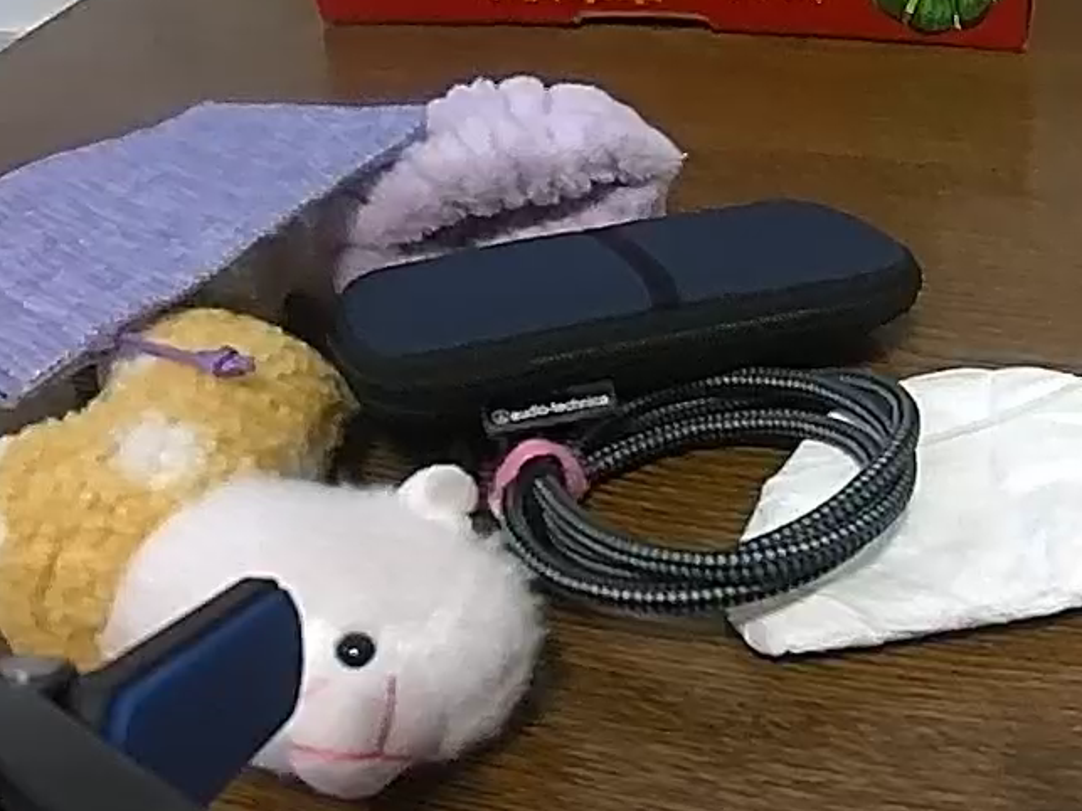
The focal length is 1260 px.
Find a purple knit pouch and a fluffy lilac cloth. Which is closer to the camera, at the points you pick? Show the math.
Purple knit pouch: pixel (121, 229), depth ≈ 28.3 cm
Fluffy lilac cloth: pixel (527, 160), depth ≈ 32.6 cm
Depths: 28.3 < 32.6
Answer: purple knit pouch
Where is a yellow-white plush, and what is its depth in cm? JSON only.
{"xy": [273, 547], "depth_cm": 20.6}
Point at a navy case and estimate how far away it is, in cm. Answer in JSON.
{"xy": [628, 302], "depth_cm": 27.8}
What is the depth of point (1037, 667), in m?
0.233
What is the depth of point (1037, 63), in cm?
47.6
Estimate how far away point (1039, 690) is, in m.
0.228
